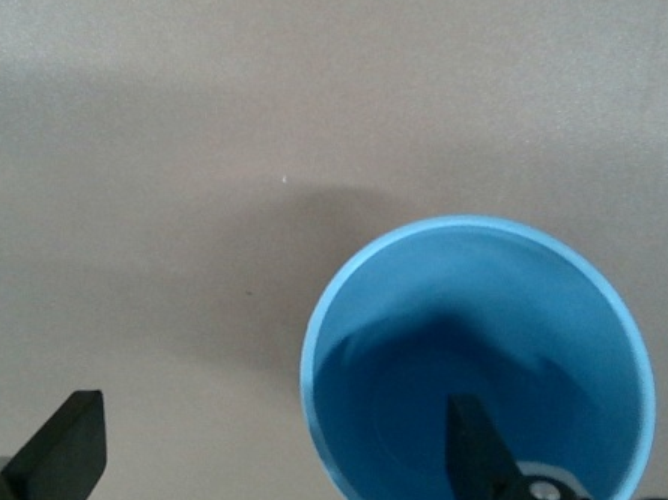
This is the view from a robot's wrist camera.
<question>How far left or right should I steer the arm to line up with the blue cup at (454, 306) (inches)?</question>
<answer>2.2 right</answer>
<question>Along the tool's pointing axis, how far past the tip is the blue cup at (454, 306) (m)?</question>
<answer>0.025</answer>
